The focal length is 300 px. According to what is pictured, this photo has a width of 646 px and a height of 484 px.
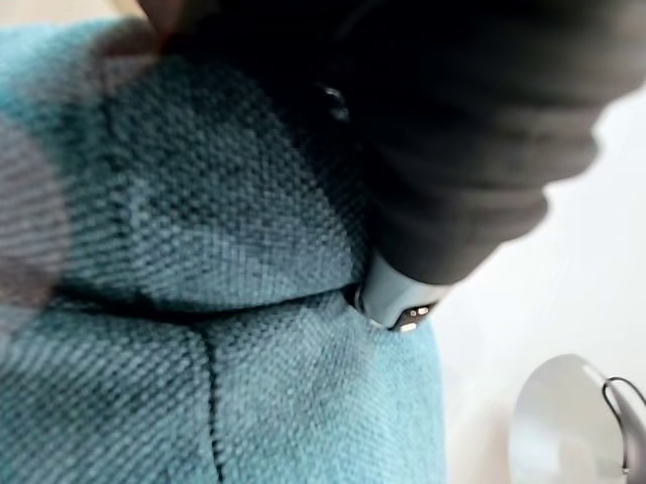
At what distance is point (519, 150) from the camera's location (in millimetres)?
51

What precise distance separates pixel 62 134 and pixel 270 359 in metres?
0.060

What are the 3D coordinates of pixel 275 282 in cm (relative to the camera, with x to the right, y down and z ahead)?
(-1.3, 0.8, 7.0)

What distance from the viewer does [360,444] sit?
0.271ft

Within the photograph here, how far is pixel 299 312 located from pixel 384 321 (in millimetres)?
25

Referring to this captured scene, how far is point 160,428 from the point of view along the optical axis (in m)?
0.061

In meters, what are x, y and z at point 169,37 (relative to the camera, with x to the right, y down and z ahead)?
(-0.032, -0.042, 0.061)

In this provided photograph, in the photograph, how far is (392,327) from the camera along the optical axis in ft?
0.291

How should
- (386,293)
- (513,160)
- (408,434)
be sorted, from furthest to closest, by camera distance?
(408,434) > (386,293) > (513,160)

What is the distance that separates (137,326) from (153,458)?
2.6 cm

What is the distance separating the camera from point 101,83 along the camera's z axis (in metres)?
0.057

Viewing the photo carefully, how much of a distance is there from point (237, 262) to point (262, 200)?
0.015 m

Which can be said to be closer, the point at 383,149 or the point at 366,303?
the point at 383,149

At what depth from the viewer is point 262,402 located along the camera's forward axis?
0.070m

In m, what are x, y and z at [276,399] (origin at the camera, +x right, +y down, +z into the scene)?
(-0.013, 0.036, 0.072)

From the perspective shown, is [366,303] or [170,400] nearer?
[170,400]

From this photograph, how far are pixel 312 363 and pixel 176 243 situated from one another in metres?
0.043

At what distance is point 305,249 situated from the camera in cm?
7.0

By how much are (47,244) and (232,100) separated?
4.5 cm

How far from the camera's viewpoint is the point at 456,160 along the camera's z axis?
53 mm

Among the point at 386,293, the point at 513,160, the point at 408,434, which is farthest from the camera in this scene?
the point at 408,434

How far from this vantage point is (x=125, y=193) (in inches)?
2.26

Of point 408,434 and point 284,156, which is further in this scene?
point 408,434
